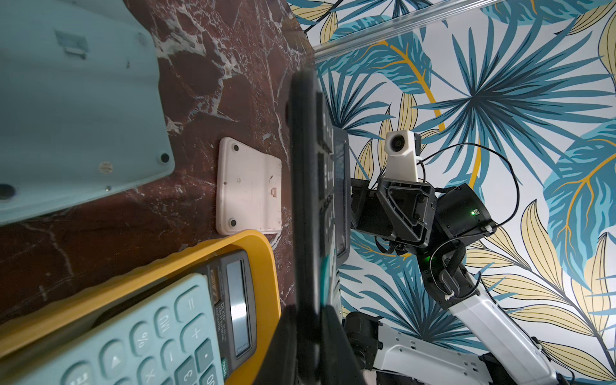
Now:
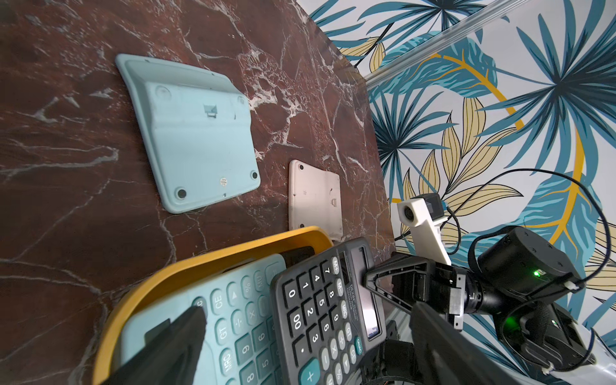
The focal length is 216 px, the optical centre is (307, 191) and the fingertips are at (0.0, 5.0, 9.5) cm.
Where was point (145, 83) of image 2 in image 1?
out of view
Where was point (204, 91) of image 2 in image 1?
[55, 4]
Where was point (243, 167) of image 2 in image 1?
[144, 147]
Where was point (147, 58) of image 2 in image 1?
out of view
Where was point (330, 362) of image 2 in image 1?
out of view
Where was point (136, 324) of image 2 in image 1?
out of view
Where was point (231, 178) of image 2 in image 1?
[120, 163]
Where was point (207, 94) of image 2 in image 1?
[63, 11]
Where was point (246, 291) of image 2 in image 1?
[140, 346]
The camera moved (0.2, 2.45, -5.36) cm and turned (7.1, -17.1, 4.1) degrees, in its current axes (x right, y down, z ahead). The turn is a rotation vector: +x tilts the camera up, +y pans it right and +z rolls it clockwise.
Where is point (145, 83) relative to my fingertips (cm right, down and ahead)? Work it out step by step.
In image 1: out of view, so can't triangulate
Estimated depth ~ 18.1 cm
Right of the camera ~ -13.6 cm
Down from the camera ~ -8.5 cm
Offset = (right, down, depth) - fingertips = (-13.6, -8.5, 18.1) - (0.0, 5.0, 9.5) = (-13.6, -13.5, 8.6) cm
Between the fingers? no
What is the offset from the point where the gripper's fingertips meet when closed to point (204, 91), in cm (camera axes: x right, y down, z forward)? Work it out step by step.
In image 1: (55, 4)
Lens distortion: small
With the camera's turn undone = (55, 4) rotated by (-7.1, 17.1, -4.1) degrees = (174, 92)
Disparity in x = 174 - 204 = -30 px
Pixels from centre = 174 - 307 = -133 px
Depth = (focal length * move right - pixels from centre * move ahead) / disparity = (216 * 0.2 - (-133) * (-5.36)) / (-30) = (43.2 - 712.88) / (-30) = -669.68 / (-30) = 22.3 cm
Right of the camera ~ -10.7 cm
Down from the camera ~ -9.7 cm
Offset = (right, down, depth) - fingertips = (-10.7, -9.7, 22.3) - (0.0, 5.0, 9.5) = (-10.7, -14.7, 12.8) cm
Between the fingers? no
